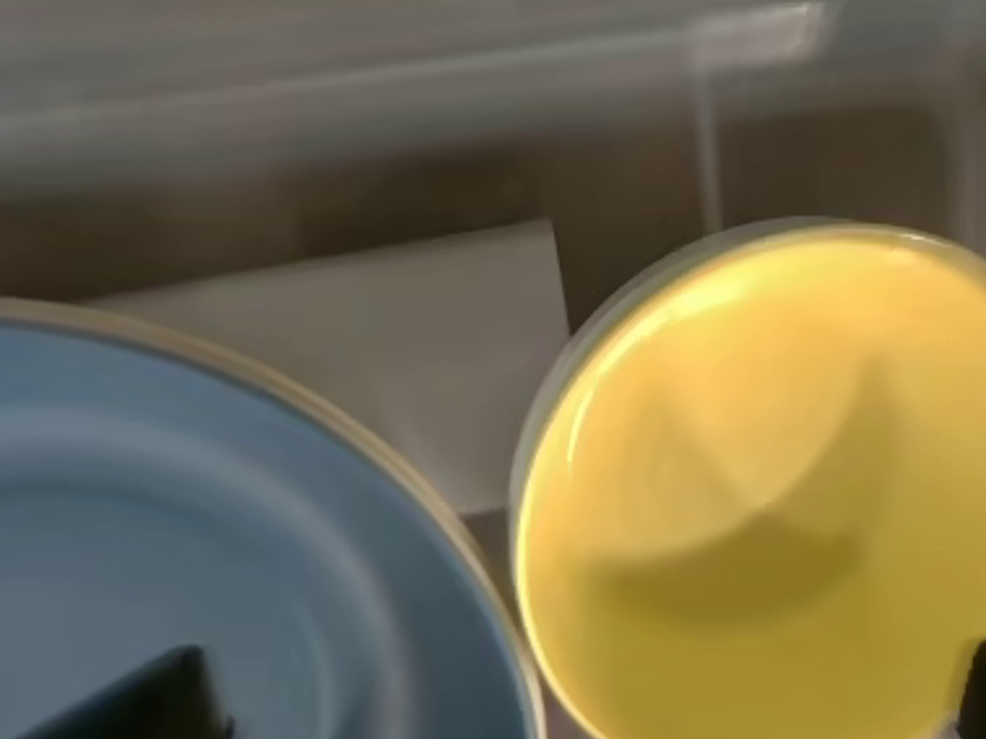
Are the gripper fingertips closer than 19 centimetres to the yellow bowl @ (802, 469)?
yes
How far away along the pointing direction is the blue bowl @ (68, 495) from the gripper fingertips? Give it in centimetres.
8.3 centimetres
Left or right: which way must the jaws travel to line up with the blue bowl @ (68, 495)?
left
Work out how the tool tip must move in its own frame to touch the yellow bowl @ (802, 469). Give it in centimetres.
right: 5.1 centimetres / down: 4.0 centimetres / forward: 11.2 centimetres
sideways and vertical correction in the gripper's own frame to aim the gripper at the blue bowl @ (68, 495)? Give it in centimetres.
left: 11.6 centimetres / down: 2.9 centimetres
